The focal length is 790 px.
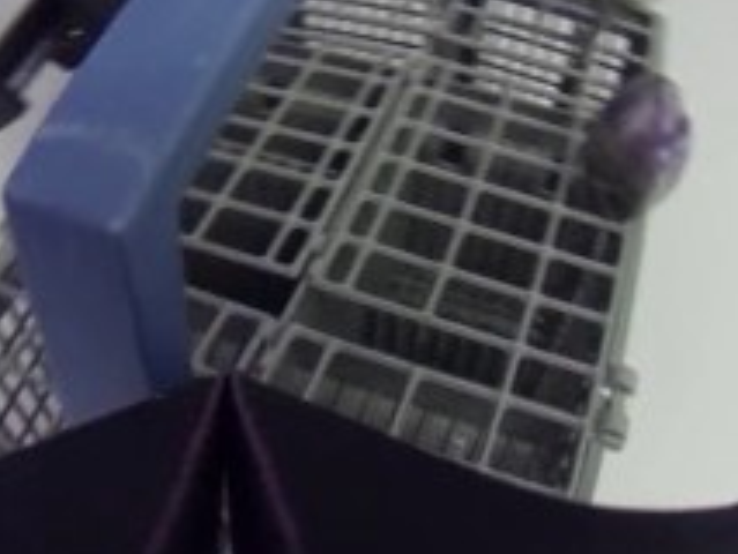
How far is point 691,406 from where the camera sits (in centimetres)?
29.8

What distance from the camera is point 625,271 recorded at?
184 mm

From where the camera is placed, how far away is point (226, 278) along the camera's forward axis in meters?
0.183

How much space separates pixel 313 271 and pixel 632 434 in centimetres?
17.2

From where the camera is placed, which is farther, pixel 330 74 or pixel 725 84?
pixel 725 84

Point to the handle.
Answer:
(233, 19)

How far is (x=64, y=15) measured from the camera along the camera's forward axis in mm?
235

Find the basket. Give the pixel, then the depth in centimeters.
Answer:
[441,226], 19.0 centimeters

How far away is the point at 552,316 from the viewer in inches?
7.02

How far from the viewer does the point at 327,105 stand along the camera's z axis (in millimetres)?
216

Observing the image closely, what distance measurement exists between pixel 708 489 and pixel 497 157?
166 millimetres

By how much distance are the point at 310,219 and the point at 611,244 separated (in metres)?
0.075

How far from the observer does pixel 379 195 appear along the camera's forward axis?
19.5cm

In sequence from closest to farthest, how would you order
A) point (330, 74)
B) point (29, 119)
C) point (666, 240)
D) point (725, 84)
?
point (330, 74)
point (666, 240)
point (29, 119)
point (725, 84)

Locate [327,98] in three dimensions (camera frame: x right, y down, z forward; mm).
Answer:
(-11, -50, 218)

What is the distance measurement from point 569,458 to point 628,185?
0.077m

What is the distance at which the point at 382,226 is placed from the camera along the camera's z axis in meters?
0.190

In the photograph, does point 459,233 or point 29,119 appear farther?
point 29,119

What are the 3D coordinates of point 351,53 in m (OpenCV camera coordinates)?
(-0.004, -0.067, 0.230)
